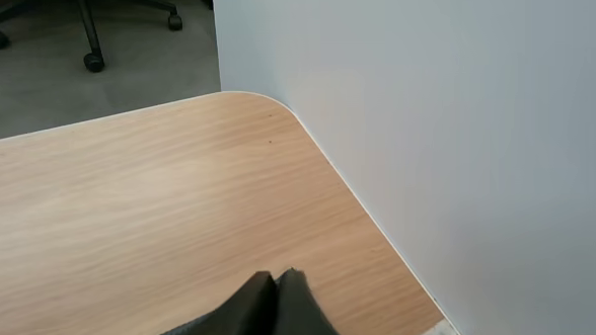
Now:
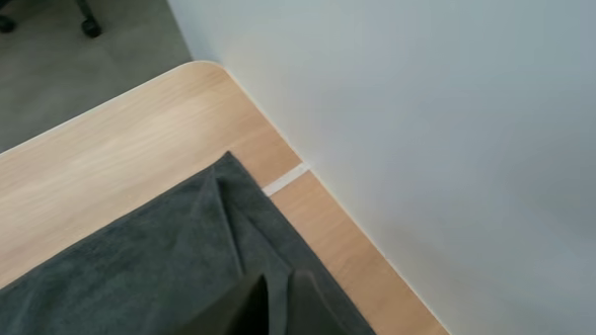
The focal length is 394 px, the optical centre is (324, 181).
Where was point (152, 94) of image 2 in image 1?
[154, 129]
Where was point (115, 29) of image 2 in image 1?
[120, 69]
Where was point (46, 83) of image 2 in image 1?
[20, 109]
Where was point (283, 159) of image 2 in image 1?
[403, 305]
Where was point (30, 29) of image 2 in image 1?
[25, 51]
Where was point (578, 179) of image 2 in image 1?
out of view
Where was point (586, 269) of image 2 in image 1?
out of view
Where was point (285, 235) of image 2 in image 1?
out of view
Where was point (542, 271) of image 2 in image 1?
out of view
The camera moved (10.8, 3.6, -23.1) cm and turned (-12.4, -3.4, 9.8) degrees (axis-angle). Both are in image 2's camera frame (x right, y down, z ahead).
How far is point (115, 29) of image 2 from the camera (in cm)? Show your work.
In image 1: (120, 69)
Lens distortion: small
Corrected for the turn = (120, 69) rotated by (12.4, 3.4, -9.8) degrees = (110, 13)
Disparity in y = 13 - 29 = -16 px
Pixels from centre = 13 - 181 = -168 px
Depth = (focal length * move down - pixels from centre * move ahead) / disparity = (394 * 3.6 - (-168) * (-23.1)) / (-16) = (1418.4 - 3880.8) / (-16) = -2462.4 / (-16) = 153.9 cm
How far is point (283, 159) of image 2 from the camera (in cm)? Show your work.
In image 1: (403, 305)
Lens distortion: small
Corrected for the turn = (403, 305) rotated by (12.4, 3.4, -9.8) degrees = (436, 201)
Disparity in x = 436 - 283 = 153 px
Pixels from centre = 436 - 324 = 112 px
Depth = (focal length * move right - pixels from centre * move ahead) / disparity = (394 * 10.8 - 112 * (-23.1)) / 153 = (4255.2 - (-2587.2)) / 153 = 6842.4 / 153 = 44.7 cm
